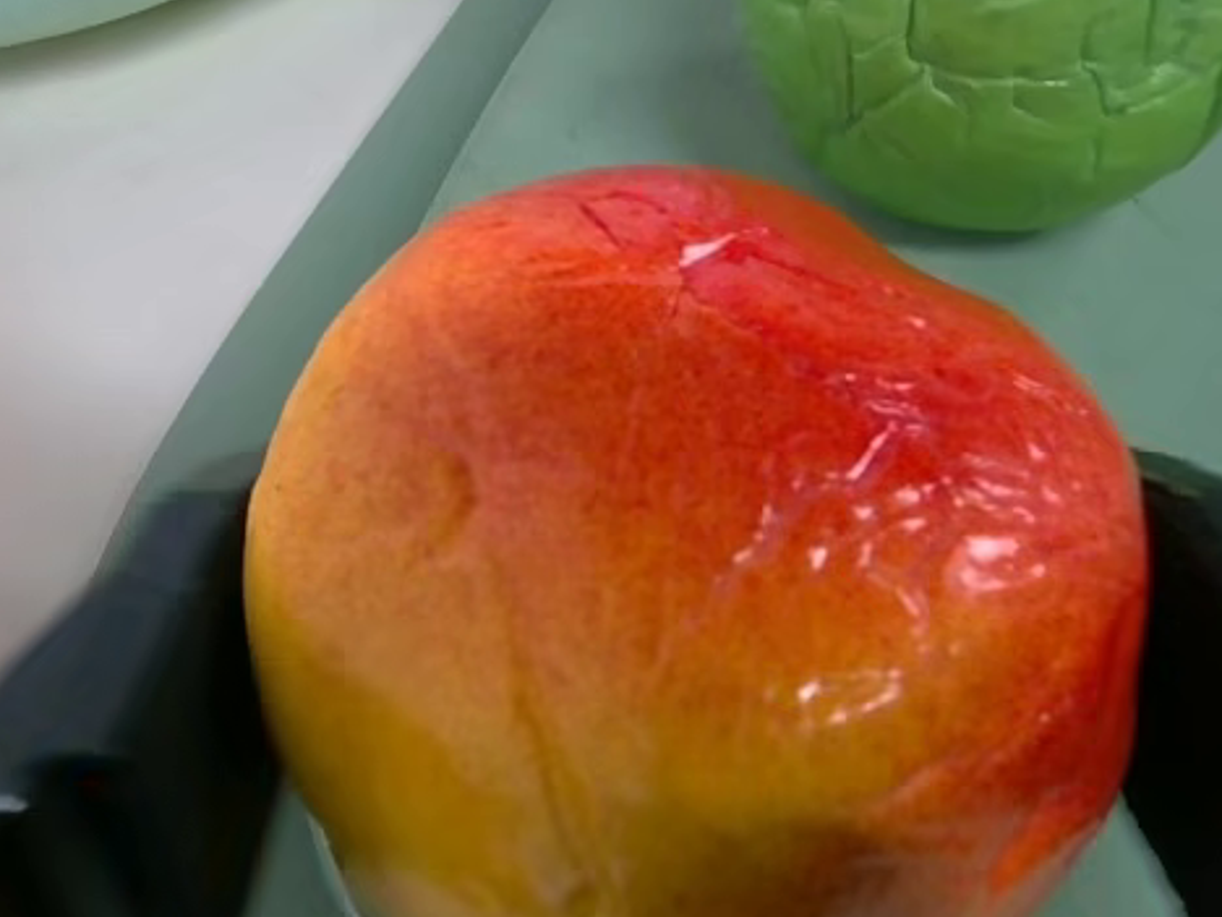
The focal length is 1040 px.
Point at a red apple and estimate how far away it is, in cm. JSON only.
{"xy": [695, 555], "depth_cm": 6.3}
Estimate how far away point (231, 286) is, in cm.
14.8
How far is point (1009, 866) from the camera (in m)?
0.065
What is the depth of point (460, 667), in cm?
6.3
